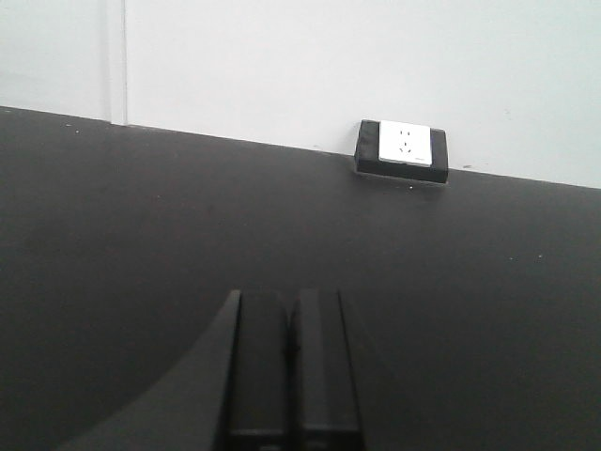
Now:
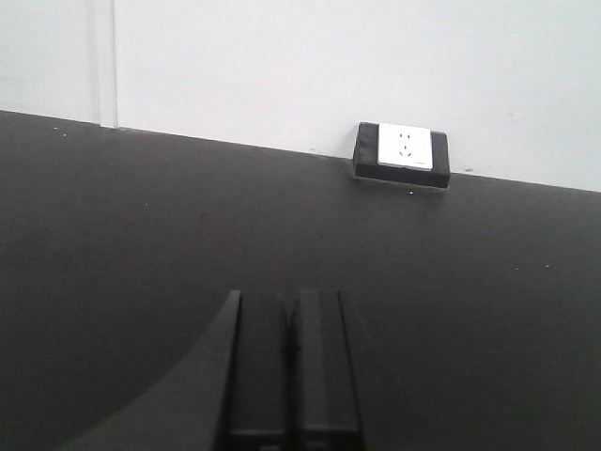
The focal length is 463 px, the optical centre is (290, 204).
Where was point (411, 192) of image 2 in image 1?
[411, 186]
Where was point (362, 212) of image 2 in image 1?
[363, 206]
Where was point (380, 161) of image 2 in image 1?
[381, 157]
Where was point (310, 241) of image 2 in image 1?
[314, 232]
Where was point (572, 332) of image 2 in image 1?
[561, 316]
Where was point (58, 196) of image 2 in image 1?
[74, 189]
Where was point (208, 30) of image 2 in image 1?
[215, 31]
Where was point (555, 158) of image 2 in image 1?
[551, 155]
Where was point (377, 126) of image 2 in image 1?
[378, 123]
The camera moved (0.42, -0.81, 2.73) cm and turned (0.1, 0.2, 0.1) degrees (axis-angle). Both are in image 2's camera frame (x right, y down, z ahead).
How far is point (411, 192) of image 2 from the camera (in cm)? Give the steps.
In image 1: (411, 186)
Lens distortion: small
Without the rotation = (411, 186) rotated by (-0.1, -0.2, -0.1) degrees = (409, 187)
Disparity in y = 187 - 192 = -5 px, too small to triangulate
Depth by eye: about 71.5 cm
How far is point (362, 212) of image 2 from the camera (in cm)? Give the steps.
In image 1: (363, 206)
Lens distortion: small
Without the rotation = (363, 206) rotated by (-0.1, -0.2, -0.1) degrees = (361, 207)
Disparity in y = 207 - 212 = -5 px, too small to triangulate
Depth by eye: about 62.2 cm
